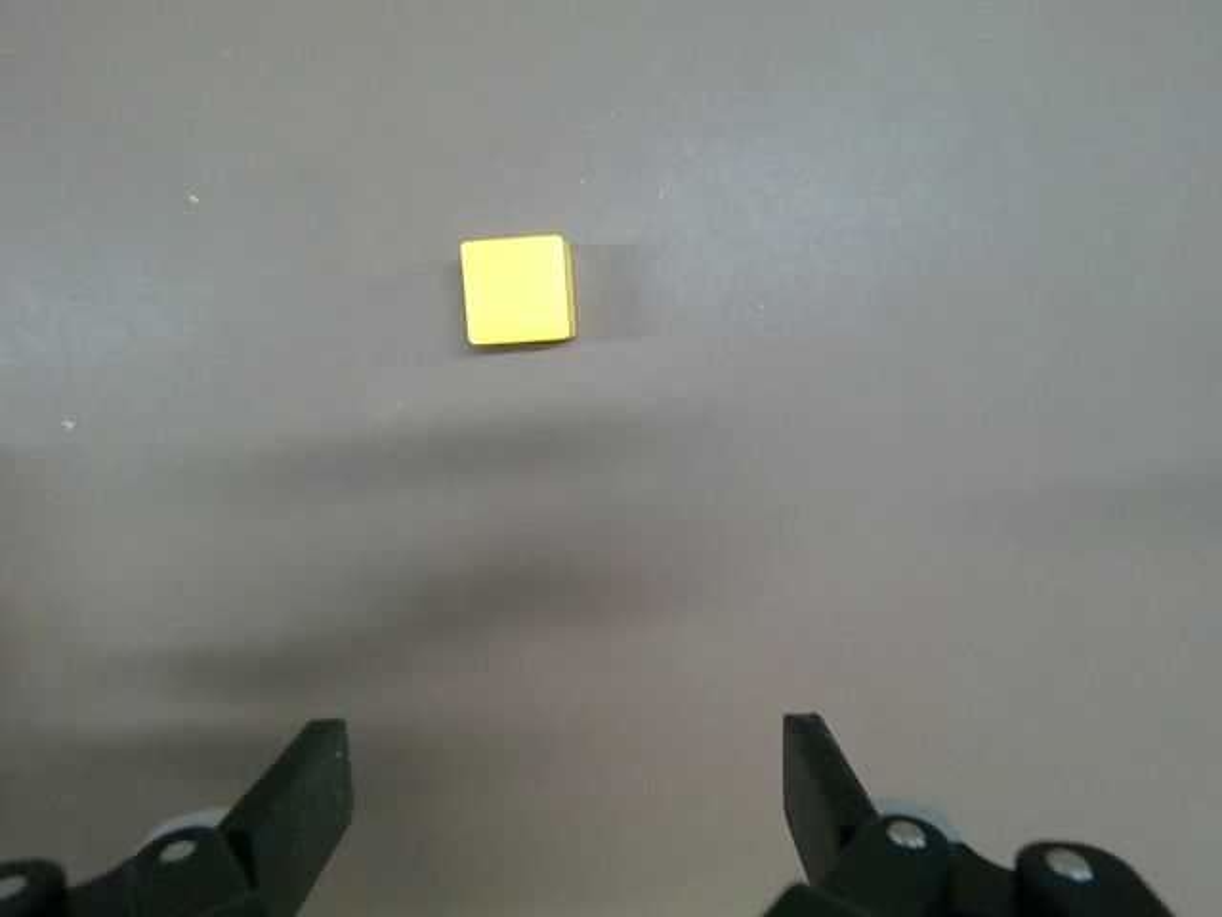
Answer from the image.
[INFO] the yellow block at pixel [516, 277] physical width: 0.05 m
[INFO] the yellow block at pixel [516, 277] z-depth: 0.37 m
